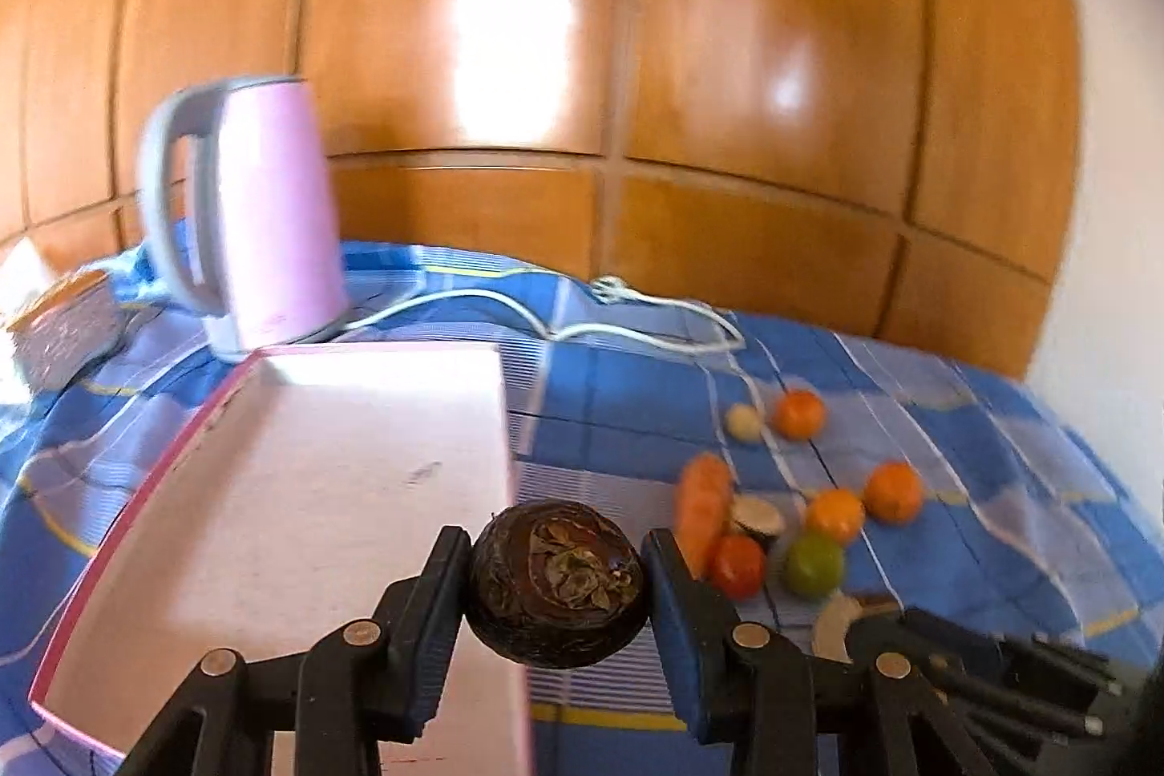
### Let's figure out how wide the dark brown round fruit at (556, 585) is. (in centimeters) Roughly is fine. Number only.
4

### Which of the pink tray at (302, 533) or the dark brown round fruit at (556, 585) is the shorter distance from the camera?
dark brown round fruit

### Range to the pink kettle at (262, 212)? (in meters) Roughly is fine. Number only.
0.32

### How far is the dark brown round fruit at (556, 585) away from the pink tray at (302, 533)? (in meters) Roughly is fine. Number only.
0.17

